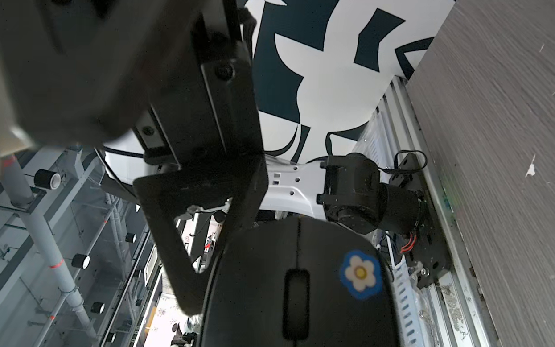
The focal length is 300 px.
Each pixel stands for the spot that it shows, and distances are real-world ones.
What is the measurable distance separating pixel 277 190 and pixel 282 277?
31.3 cm

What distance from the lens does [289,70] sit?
2.082 ft

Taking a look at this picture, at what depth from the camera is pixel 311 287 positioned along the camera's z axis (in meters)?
0.081

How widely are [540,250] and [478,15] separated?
1.053ft

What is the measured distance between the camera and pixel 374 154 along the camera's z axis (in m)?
0.607

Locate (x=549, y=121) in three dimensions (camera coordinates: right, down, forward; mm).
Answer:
(258, -46, 267)

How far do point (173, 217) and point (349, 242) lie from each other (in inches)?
3.59

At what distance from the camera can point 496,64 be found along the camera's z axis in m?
0.353

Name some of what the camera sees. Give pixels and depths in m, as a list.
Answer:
- black computer mouse (297, 340): 0.076 m

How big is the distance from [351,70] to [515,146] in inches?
14.69

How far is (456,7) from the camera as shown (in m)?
0.474

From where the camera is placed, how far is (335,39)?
0.583 metres

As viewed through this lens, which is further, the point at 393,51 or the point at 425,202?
the point at 393,51

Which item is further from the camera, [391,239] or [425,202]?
[391,239]

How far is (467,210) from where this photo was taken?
33.7 centimetres

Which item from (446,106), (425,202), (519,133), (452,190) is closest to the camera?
(519,133)

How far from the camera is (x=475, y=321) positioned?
0.282 meters

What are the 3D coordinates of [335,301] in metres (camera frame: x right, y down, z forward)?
(0.016, 0.033, 0.079)
